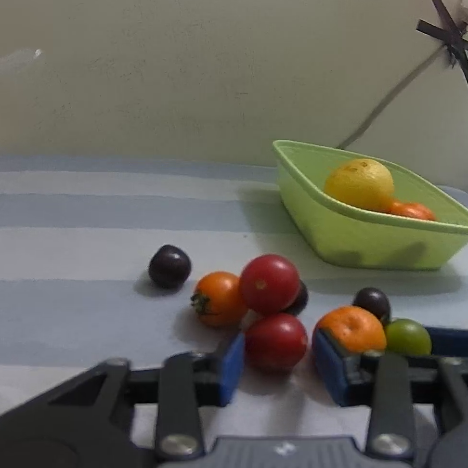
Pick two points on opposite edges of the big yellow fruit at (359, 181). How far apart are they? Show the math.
Physical size ≈ 5.6 cm
Endpoints: (332, 172), (393, 192)
Size in the image = sqrt((393 - 332)^2 + (192 - 172)^2) = 64 px
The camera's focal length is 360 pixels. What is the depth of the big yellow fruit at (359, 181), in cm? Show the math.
Depth = focal length * physical size / size in the image = 360 * 5.6 / 64 = 31.5 cm
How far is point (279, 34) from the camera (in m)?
0.364
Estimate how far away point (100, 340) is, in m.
0.155
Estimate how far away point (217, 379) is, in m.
0.102
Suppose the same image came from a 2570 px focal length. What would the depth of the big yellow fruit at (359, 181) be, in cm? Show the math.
Depth = focal length * physical size / size in the image = 2570 * 5.6 / 64 = 224.9 cm
